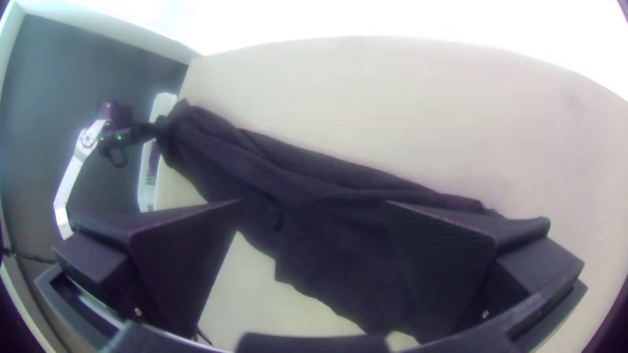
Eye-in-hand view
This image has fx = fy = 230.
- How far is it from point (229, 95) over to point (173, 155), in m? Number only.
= 0.220
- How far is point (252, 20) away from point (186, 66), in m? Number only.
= 1.182
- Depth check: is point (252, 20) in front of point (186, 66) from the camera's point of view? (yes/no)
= Yes
